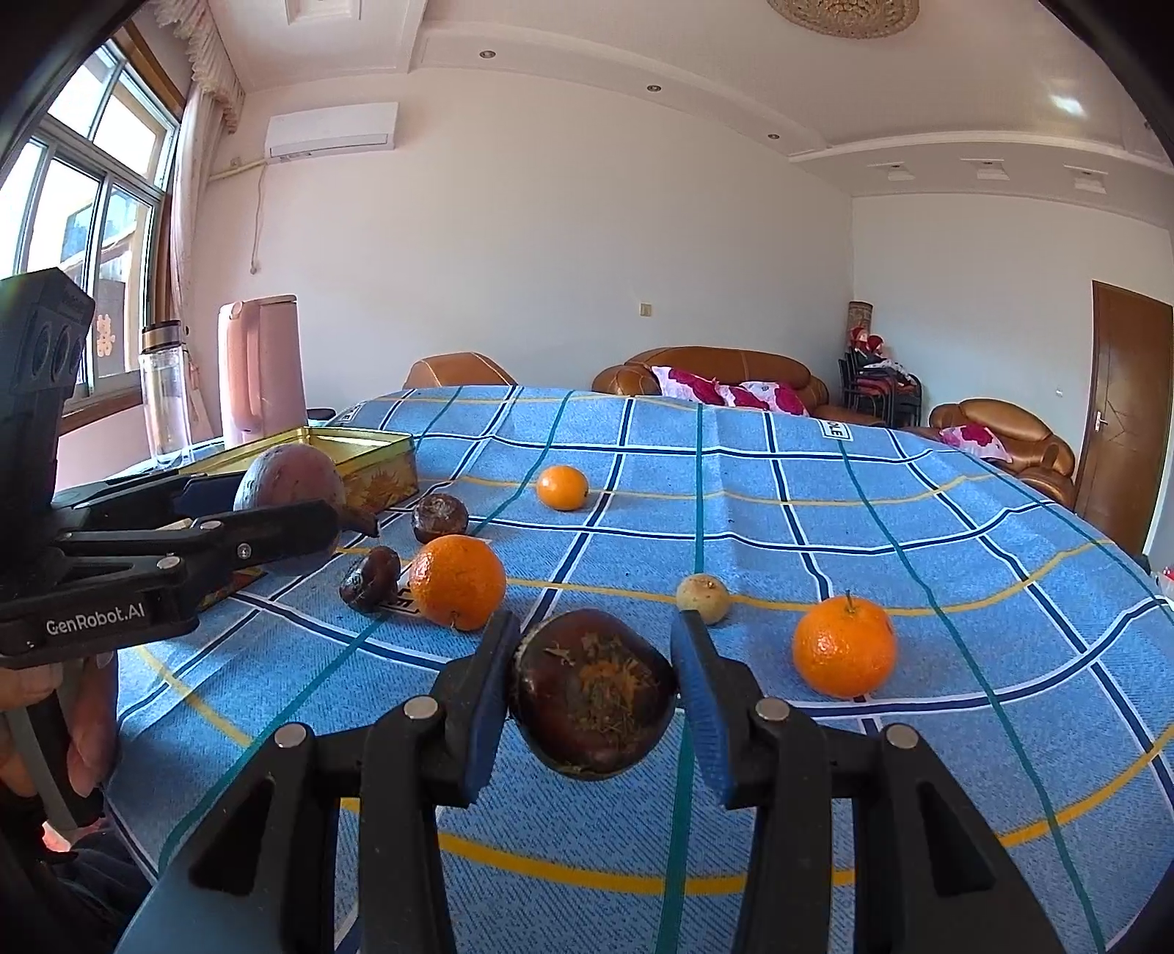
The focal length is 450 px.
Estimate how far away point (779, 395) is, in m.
2.795
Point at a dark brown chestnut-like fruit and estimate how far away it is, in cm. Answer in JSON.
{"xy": [593, 693], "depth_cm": 9.3}
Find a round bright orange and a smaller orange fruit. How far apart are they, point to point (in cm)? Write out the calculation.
Round bright orange: pixel (845, 641), depth ≈ 15.3 cm
Smaller orange fruit: pixel (560, 485), depth ≈ 34.6 cm
Gap across the image ≈ 14.3 cm
Depth gap = 34.6 − 15.3 = 19.3 cm
Distance = √(gap across the image² + depth gap²) = √(14.3² + 19.3²) = 24.0 cm
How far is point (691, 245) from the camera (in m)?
2.828
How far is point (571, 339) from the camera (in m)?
2.728
